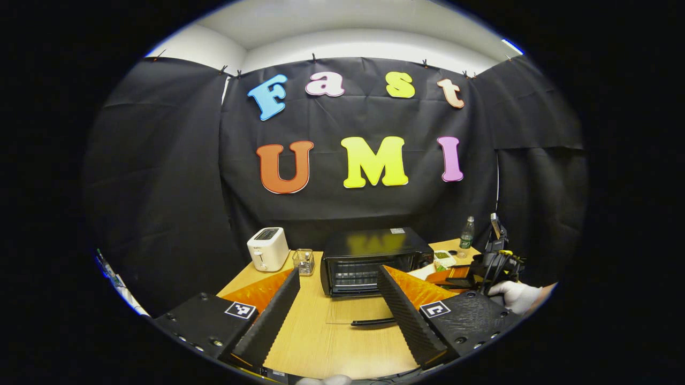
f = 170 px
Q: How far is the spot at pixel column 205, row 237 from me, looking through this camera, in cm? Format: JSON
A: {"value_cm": 64.1}
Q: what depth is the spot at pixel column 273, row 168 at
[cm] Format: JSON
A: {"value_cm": 79.5}
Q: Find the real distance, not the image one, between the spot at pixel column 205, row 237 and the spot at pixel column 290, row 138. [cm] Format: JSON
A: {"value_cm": 72.4}
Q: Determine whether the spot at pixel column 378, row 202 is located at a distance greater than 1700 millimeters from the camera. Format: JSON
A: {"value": false}
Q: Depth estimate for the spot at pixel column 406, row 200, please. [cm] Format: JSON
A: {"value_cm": 79.3}
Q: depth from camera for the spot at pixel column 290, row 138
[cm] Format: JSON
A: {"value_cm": 79.4}
